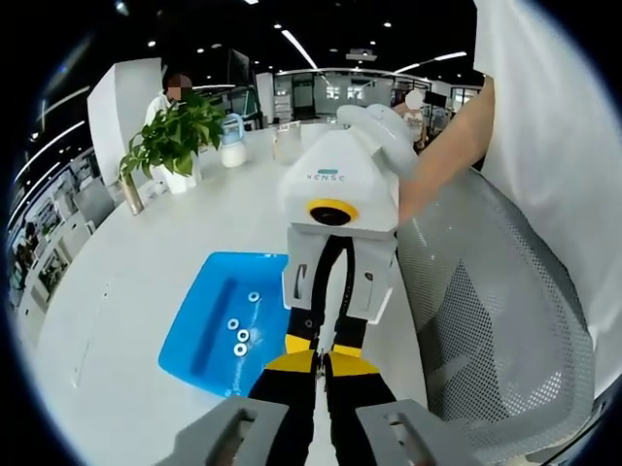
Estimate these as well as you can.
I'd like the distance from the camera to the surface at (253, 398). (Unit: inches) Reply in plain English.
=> The surface at (253, 398) appears at a camera distance of 2.2 in.
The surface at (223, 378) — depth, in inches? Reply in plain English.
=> The z-distance from the camera to the surface at (223, 378) is 6.9 in.
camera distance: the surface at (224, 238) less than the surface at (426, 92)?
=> yep
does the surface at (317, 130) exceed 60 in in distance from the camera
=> nope
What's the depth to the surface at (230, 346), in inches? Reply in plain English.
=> Along the camera's viewing axis, the surface at (230, 346) is 8.1 in out.
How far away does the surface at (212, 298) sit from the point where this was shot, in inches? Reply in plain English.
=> The scene depth at the surface at (212, 298) is 9.2 in.
